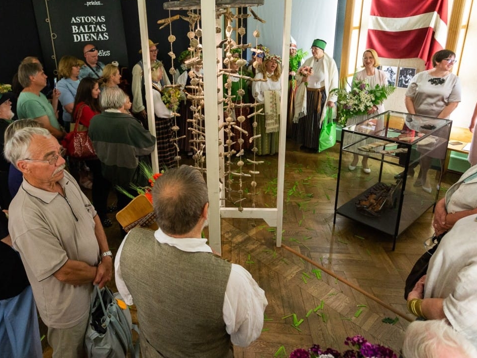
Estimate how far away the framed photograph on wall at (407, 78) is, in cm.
556.2
